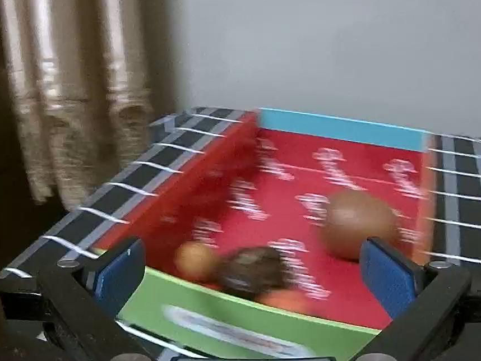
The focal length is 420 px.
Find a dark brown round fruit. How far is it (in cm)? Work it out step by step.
Position in the image: (358, 216)
Opposite edges: (353, 260), (369, 194)
Apparent span = sqrt((369 - 353)**2 + (260 - 194)**2) = 68 px
Real span ~ 4.6 cm
Distance from the camera = focal length * real span / apparent span = 420 * 4.6 / 68 = 28.4 cm
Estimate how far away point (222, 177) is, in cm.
35.2
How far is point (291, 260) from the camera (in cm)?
28.9
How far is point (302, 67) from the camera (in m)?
0.566
